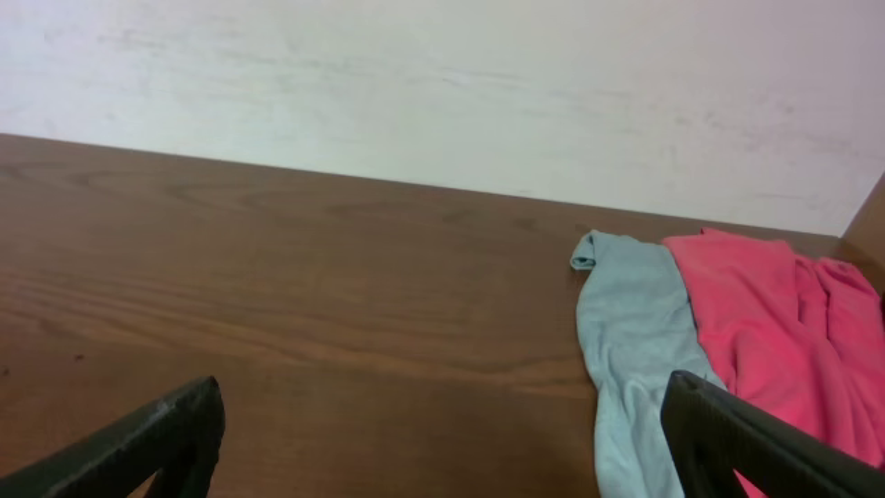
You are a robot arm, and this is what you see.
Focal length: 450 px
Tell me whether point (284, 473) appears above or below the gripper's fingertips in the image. In the image, point (284, 473) is below the gripper's fingertips.
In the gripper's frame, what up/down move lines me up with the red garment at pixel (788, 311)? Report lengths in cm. For the arm to point straight at the red garment at pixel (788, 311), its up/down shift in gripper coordinates is 14.8 cm down.
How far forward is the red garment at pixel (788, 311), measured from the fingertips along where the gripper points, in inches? 10.6 in or so.
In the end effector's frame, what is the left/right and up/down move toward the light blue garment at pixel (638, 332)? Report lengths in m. Move the gripper 0.167 m right and 0.152 m down.
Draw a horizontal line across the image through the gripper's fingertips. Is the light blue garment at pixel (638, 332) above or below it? In the image, the light blue garment at pixel (638, 332) is above the gripper's fingertips.
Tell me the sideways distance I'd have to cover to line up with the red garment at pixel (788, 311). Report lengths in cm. About 31.3 cm right, I think.
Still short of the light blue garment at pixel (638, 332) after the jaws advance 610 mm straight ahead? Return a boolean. false
